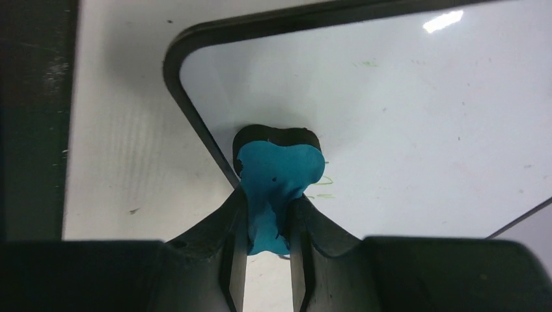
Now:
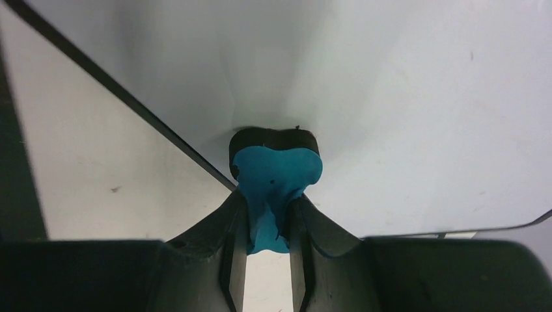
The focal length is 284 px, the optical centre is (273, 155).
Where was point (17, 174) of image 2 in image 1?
[49, 195]
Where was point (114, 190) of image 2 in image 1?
[132, 212]
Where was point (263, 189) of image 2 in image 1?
moved
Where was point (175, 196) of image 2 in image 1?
[183, 218]
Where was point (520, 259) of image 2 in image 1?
on the gripper
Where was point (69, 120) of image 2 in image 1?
[111, 149]
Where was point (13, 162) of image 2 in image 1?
[50, 183]
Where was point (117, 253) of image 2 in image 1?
on the gripper
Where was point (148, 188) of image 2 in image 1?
[162, 211]
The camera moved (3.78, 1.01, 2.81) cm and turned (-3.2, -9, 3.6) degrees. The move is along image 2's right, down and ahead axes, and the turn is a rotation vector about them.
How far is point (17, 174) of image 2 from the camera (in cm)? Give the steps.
Same point in image 1: (49, 195)
Lens distortion: small
With the camera's turn undone = (49, 195) rotated by (3.2, 9, -3.6) degrees = (117, 187)
Parallax in x = 117 - 17 = 100 px
Pixels from centre = 117 - 273 = -156 px
Depth = (focal length * move right - pixels from centre * move ahead) / parallax = (284 * 3.78 - (-156) * 2.81) / 100 = (1073.52 - (-438.36)) / 100 = 1511.88 / 100 = 15.1 cm
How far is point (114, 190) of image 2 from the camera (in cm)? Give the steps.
Same point in image 1: (132, 212)
Lens distortion: small
With the camera's turn undone = (132, 212) rotated by (3.2, 9, -3.6) degrees = (188, 199)
Parallax in x = 188 - 114 = 74 px
Pixels from centre = 188 - 273 = -85 px
Depth = (focal length * move right - pixels from centre * move ahead) / parallax = (284 * 3.78 - (-85) * 2.81) / 74 = (1073.52 - (-238.85)) / 74 = 1312.37 / 74 = 17.7 cm
